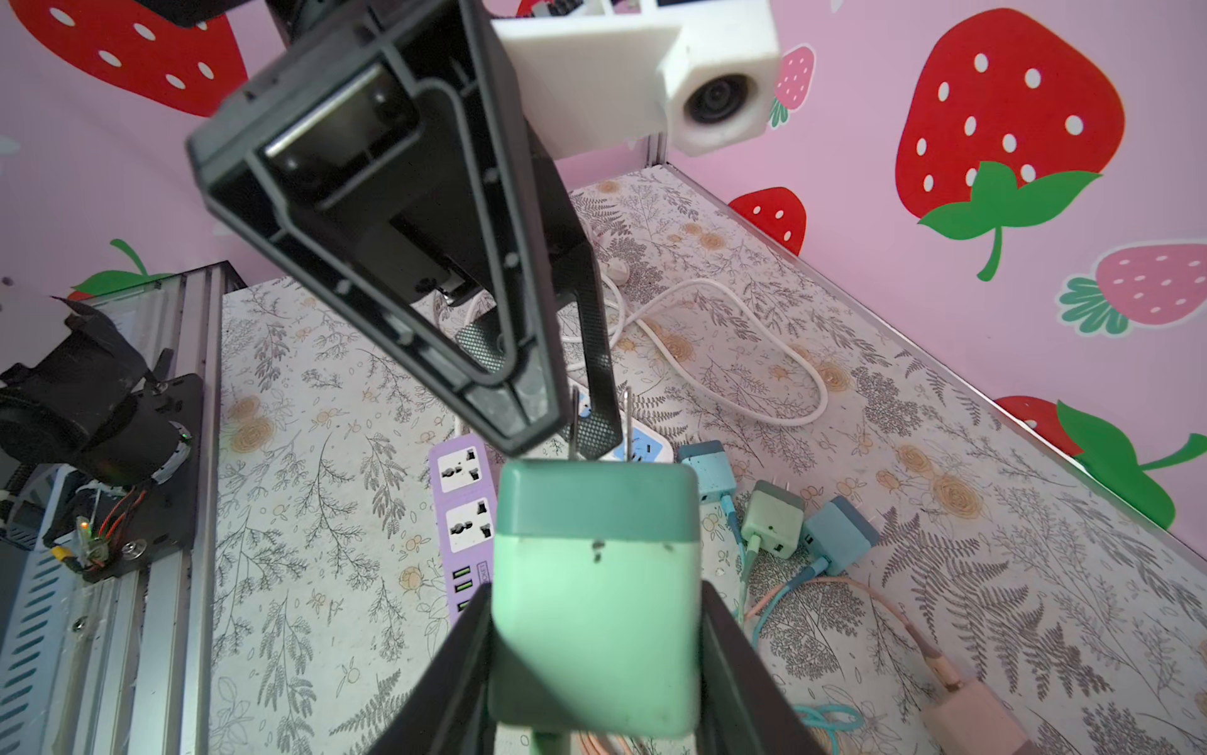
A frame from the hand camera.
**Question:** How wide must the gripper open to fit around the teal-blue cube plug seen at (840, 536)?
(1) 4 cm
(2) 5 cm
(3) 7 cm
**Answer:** (2) 5 cm

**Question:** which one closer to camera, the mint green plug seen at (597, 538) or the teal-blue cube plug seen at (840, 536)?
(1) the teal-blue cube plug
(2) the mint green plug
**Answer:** (2) the mint green plug

